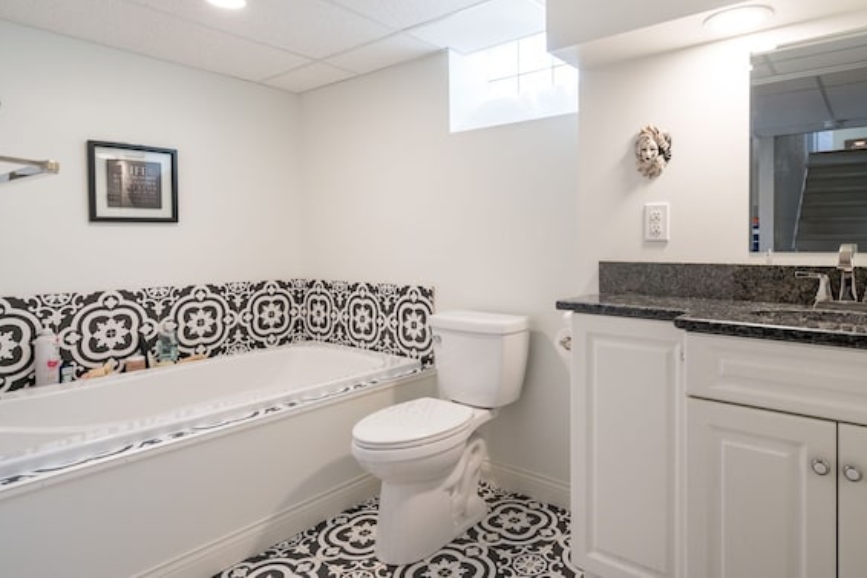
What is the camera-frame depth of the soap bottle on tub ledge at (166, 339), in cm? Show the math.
Opposite edges: (166, 319), (166, 364)
Physical size across the view ≈ 23.0 cm
Size in pixels = 364 − 319 = 45 px
Focal length ≈ 540 px
Depth = focal length × physical size / size in pixels = 540 × 23.0 / 45 = 276.0 cm
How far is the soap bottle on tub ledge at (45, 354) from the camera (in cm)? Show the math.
Opposite edges: (47, 328), (47, 385)
Physical size across the view ≈ 25.0 cm
Size in pixels = 385 − 328 = 57 px
Depth = focal length × physical size / size in pixels = 540 × 25.0 / 57 = 236.8 cm
